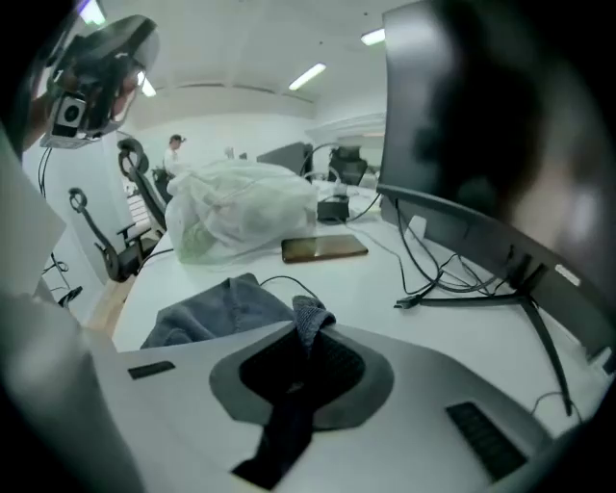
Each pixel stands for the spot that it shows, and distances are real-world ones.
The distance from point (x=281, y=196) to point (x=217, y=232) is 13 centimetres.
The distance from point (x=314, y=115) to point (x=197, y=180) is 515 centimetres.
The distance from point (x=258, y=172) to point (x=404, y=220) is 34 centimetres.
